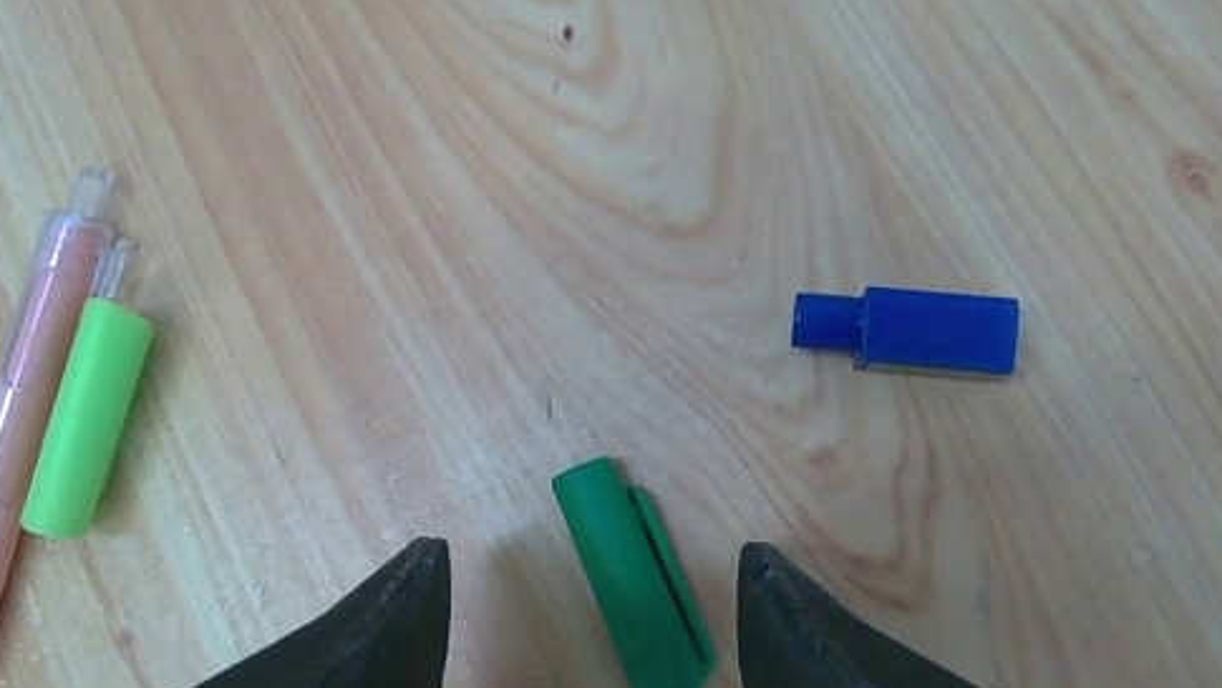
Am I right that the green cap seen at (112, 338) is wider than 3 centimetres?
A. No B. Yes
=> A.
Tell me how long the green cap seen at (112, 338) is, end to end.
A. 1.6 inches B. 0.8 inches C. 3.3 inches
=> A.
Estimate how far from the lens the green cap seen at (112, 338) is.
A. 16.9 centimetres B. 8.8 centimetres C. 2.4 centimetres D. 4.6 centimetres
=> A.
